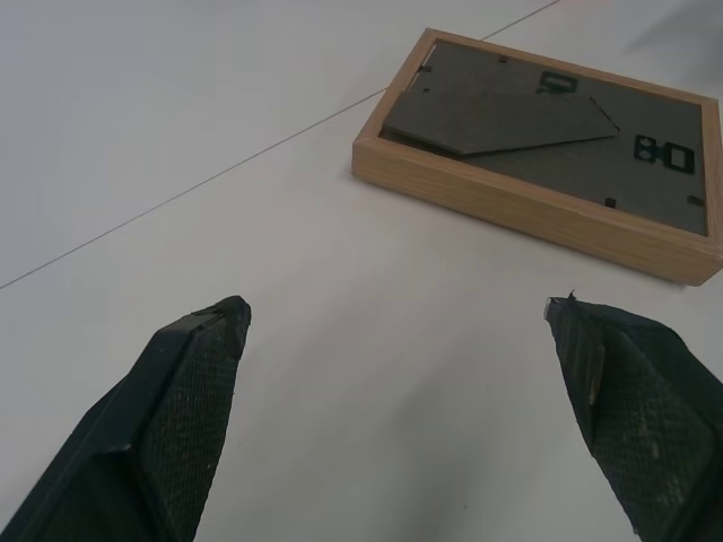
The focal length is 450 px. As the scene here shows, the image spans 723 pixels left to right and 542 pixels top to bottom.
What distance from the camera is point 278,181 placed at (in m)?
0.226

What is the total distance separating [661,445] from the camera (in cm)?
6.3

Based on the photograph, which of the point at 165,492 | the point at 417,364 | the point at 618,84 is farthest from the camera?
the point at 618,84

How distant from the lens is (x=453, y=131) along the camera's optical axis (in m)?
0.206

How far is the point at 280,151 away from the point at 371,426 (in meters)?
0.151

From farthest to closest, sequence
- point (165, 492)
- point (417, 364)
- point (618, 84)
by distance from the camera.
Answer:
point (618, 84), point (417, 364), point (165, 492)

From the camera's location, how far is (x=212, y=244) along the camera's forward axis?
20.0 cm

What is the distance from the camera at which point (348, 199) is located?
0.725 ft

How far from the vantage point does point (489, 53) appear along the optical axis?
0.256 metres

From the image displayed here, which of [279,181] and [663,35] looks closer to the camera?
[279,181]

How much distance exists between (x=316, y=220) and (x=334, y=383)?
8.2cm

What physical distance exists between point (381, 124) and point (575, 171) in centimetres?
9.2

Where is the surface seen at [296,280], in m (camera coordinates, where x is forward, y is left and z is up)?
(0.192, 0.028, -0.003)

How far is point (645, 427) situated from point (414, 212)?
0.160 metres

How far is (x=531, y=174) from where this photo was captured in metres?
0.198

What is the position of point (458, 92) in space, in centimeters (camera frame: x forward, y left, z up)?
(23.1, -5.0, 9.4)

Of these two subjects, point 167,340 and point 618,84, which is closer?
point 167,340

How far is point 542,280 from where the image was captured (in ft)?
0.645

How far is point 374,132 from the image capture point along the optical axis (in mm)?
210

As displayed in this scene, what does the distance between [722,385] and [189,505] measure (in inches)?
3.16

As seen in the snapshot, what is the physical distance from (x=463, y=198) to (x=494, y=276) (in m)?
0.039

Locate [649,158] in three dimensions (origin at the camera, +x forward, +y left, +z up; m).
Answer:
(0.208, -0.136, 0.054)

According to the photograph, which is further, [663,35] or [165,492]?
[663,35]
